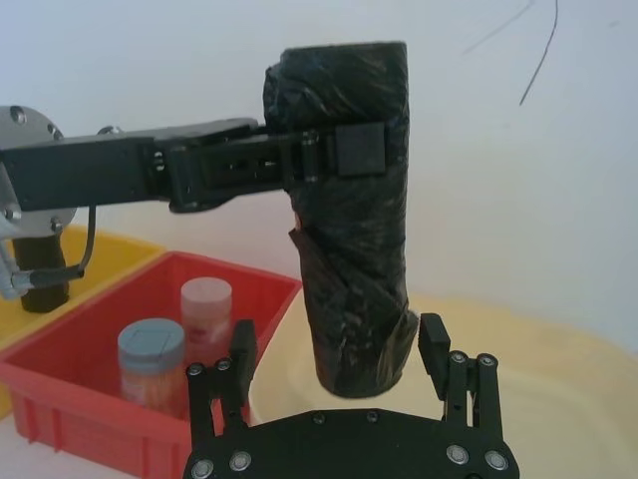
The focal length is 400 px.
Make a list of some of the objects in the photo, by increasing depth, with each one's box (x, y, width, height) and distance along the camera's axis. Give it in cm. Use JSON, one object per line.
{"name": "jar with gray lid", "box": [118, 318, 68, 99], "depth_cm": 29.9}
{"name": "red plastic bin", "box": [0, 252, 301, 227], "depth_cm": 34.7}
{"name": "jar with pink lid", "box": [181, 277, 51, 89], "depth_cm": 37.9}
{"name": "beige plastic basin", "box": [250, 294, 388, 185], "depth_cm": 44.5}
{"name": "yellow plastic bin", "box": [0, 227, 164, 192], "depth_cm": 51.2}

